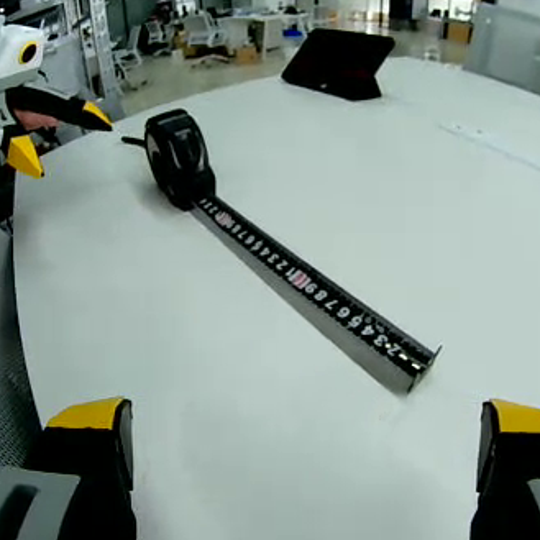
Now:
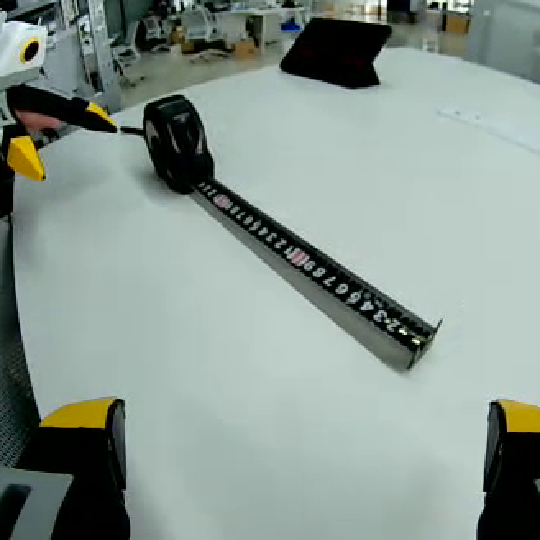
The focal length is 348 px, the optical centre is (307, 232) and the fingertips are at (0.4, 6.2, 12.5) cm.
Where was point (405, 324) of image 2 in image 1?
[405, 349]
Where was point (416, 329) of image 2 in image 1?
[415, 354]
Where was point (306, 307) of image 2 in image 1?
[306, 328]
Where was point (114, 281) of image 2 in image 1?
[115, 295]
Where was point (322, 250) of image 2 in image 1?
[323, 273]
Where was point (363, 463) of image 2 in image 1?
[362, 483]
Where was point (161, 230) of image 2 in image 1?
[161, 244]
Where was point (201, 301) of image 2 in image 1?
[202, 320]
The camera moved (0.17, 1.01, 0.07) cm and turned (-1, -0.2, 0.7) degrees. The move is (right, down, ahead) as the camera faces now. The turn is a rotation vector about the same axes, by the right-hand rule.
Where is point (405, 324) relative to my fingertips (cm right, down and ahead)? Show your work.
Match in image 1: (405, 349)
Lens distortion: too large to triangulate
Depth ≈ 17.8 cm
Right of the camera ≈ 5.3 cm
Down from the camera ≈ 5.0 cm
Offset = (right, down, depth) − fingertips = (5.3, 5.0, 17.8) − (0.4, 6.2, 12.5) = (4.9, -1.2, 5.3) cm
Between the fingers? no
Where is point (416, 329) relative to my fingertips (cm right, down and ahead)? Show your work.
Match in image 1: (415, 354)
Lens distortion: too large to triangulate
Depth ≈ 17.5 cm
Right of the camera ≈ 5.8 cm
Down from the camera ≈ 5.2 cm
Offset = (right, down, depth) − fingertips = (5.8, 5.2, 17.5) − (0.4, 6.2, 12.5) = (5.4, -1.0, 5.0) cm
Between the fingers? no
